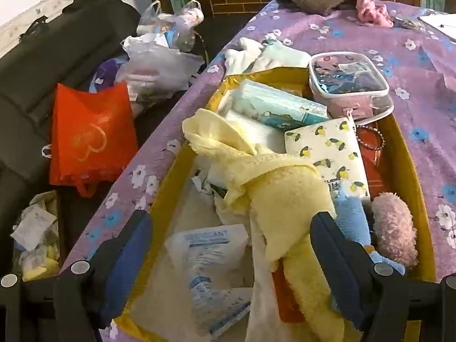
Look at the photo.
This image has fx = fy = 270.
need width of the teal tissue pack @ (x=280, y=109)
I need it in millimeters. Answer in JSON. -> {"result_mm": 30}
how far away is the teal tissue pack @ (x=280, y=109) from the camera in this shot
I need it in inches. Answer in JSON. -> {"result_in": 8}
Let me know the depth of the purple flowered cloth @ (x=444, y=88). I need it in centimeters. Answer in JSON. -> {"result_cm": 29}
